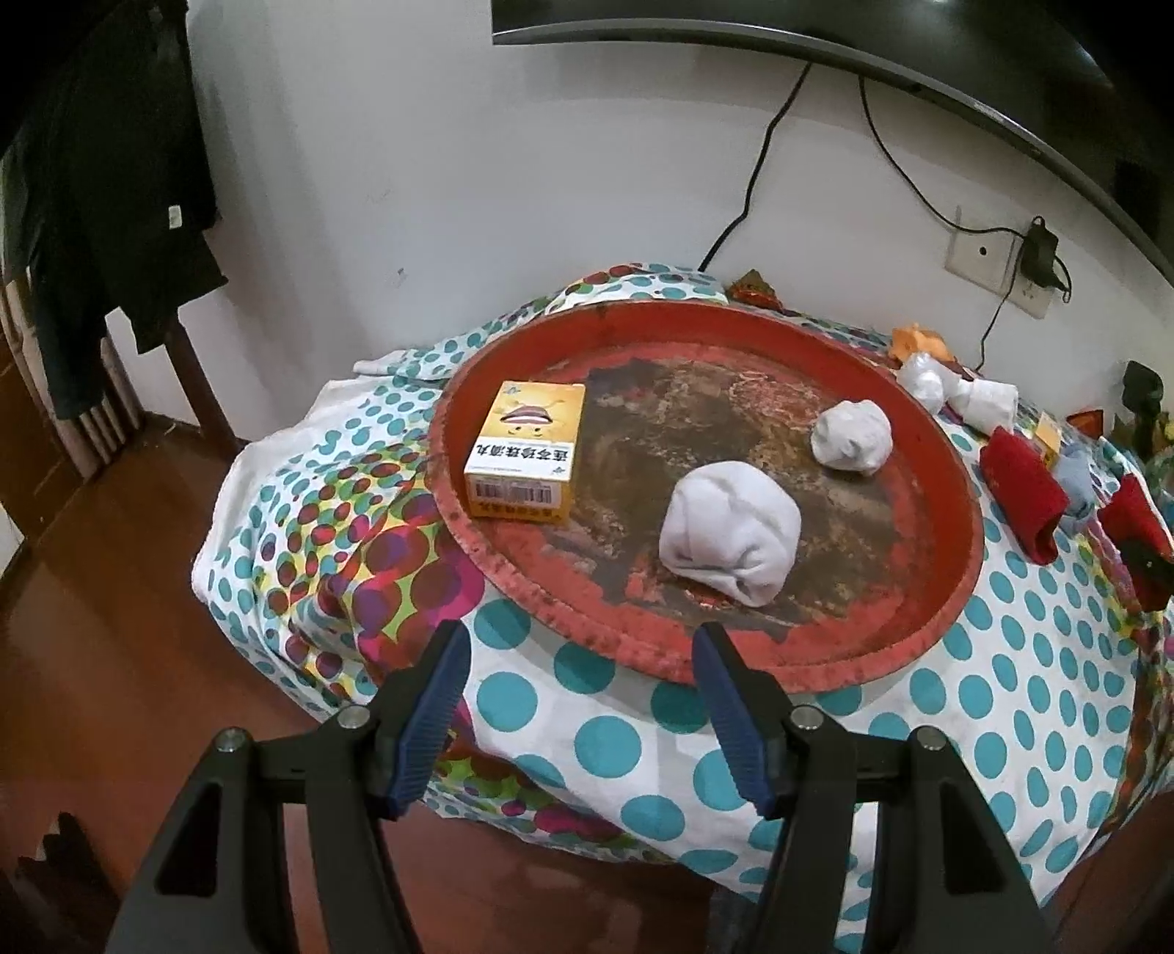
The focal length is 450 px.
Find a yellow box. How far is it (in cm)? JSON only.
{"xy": [519, 465], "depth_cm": 20.8}
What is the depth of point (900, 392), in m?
0.261
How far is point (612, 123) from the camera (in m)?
0.368
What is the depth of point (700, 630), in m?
0.111
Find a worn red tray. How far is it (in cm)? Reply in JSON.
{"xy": [690, 385], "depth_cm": 32.0}
